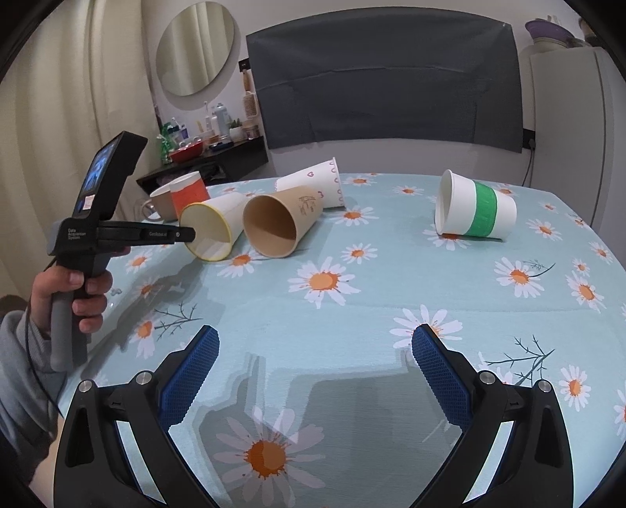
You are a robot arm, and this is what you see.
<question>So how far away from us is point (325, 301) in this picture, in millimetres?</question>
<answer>About 199 millimetres</answer>
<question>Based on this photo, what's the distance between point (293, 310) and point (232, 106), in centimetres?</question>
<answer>About 114.7 centimetres</answer>
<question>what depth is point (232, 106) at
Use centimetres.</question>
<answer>About 94.5 centimetres</answer>
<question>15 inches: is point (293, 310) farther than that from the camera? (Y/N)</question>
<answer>N</answer>
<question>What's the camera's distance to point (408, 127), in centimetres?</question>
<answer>About 78.8 centimetres</answer>
